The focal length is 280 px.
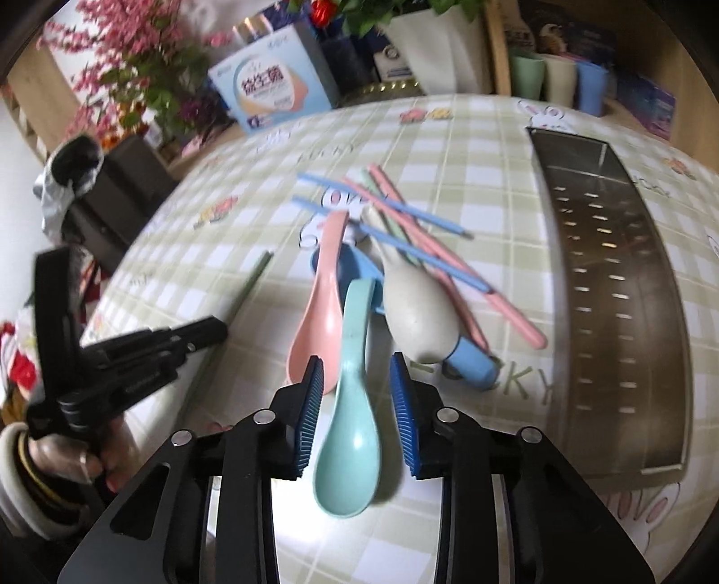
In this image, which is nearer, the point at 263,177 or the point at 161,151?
the point at 263,177

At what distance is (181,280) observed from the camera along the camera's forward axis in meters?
0.29

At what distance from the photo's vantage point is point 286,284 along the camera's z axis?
0.740 feet

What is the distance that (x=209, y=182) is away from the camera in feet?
1.45

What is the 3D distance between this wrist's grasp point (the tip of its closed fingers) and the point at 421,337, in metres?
0.04

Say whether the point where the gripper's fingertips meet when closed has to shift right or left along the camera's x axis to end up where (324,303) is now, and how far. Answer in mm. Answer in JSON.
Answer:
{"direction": "left", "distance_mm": 21}

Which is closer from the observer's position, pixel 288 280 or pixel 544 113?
pixel 288 280

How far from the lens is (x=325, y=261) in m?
0.19

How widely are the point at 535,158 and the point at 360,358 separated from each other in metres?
0.21

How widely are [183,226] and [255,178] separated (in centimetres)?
14.4

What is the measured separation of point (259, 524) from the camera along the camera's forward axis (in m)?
0.04

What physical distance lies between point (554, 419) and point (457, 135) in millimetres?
308

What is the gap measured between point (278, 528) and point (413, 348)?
14.1cm

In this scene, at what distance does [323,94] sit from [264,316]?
1.723ft

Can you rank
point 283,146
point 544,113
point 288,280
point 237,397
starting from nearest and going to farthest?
point 237,397, point 288,280, point 544,113, point 283,146

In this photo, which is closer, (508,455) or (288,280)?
(508,455)

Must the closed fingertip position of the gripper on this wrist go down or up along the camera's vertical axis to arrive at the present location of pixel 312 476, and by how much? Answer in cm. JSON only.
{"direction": "down", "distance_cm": 6.8}

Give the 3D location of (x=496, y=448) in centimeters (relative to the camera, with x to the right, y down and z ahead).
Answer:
(4.2, 4.4, 6.5)

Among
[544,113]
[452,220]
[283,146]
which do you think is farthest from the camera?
[283,146]

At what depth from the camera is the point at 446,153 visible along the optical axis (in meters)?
0.26

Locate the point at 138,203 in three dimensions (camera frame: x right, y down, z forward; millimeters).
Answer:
(-628, -276, 593)

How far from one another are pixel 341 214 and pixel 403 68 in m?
0.59

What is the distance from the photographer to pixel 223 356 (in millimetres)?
207

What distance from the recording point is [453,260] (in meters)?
0.18

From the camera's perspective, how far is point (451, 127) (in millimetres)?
290

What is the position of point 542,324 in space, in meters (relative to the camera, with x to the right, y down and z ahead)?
(0.115, 0.016, 0.142)

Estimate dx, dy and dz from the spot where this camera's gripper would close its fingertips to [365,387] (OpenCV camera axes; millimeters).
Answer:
(5, 11, 15)
